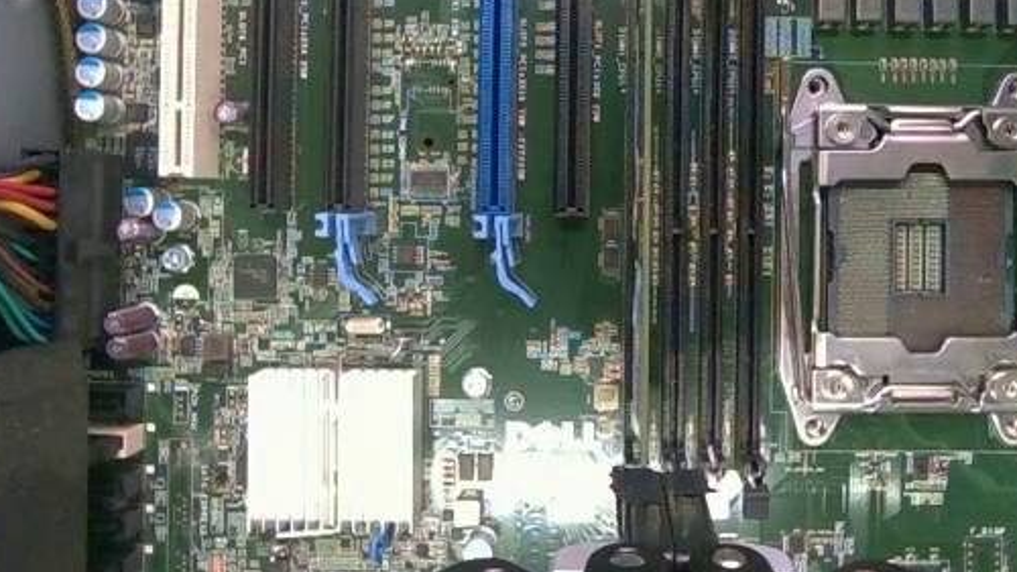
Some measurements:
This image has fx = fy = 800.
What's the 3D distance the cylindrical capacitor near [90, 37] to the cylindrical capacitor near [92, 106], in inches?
0.7
